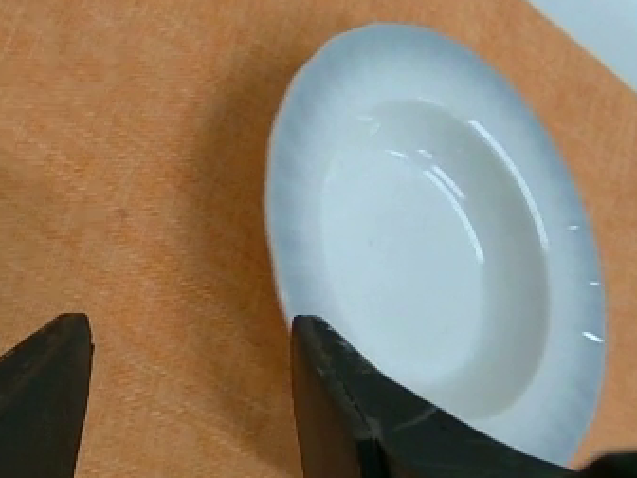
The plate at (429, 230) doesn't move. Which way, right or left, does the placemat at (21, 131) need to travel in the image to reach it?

Right

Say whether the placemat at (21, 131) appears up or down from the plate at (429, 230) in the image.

Up

